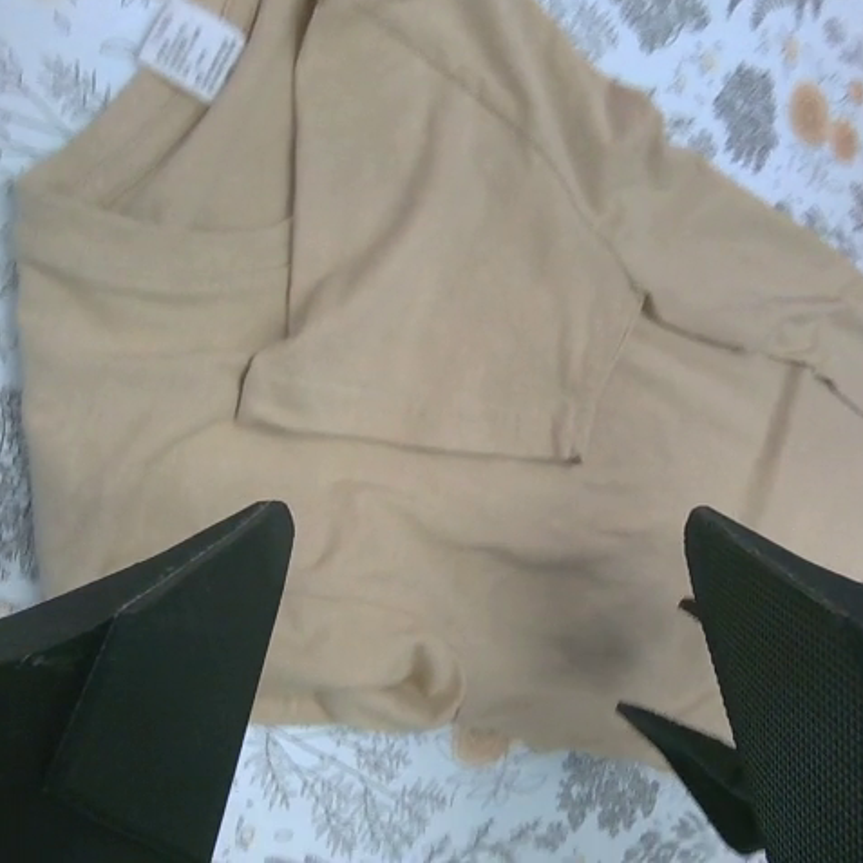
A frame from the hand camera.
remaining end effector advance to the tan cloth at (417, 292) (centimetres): 17.6
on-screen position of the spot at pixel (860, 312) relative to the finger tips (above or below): above
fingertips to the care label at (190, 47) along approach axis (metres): 0.202
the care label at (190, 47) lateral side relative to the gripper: left
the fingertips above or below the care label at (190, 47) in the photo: below
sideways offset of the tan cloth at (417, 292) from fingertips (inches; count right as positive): -1.3
